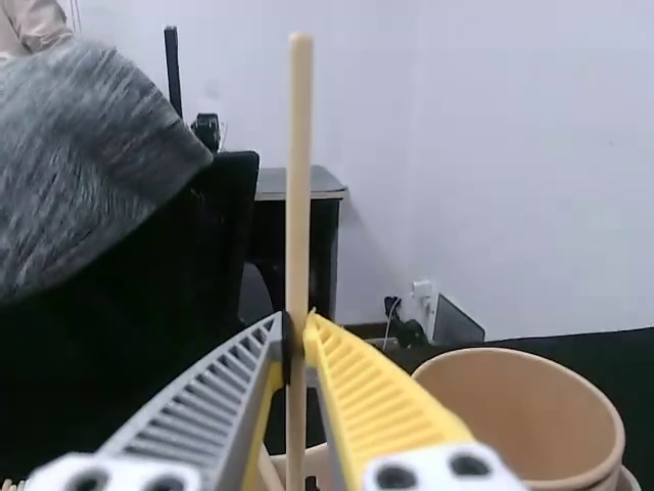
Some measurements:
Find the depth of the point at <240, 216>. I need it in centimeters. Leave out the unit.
57.6

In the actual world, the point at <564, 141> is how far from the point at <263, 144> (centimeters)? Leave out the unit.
93.7

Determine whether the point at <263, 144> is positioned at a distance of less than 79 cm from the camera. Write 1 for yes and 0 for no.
0

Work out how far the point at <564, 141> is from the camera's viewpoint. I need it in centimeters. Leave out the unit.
89.0

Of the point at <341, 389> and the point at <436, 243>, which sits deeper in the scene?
point at <436, 243>

